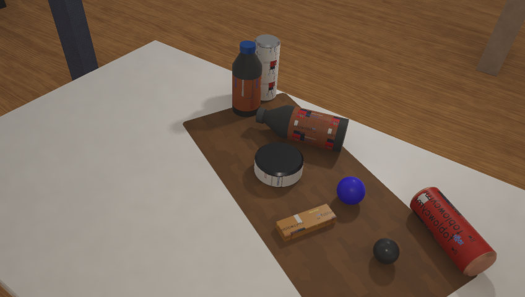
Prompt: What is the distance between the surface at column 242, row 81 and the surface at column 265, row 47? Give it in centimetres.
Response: 8.2

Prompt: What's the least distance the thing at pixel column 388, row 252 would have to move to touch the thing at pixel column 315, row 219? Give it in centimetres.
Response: 7.0

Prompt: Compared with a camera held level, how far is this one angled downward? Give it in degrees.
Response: 41

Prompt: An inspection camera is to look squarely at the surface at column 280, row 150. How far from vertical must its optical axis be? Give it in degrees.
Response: 0

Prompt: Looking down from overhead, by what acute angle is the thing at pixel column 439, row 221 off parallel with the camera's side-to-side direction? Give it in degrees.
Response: 70

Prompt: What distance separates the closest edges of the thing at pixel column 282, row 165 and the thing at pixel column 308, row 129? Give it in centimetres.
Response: 2.8

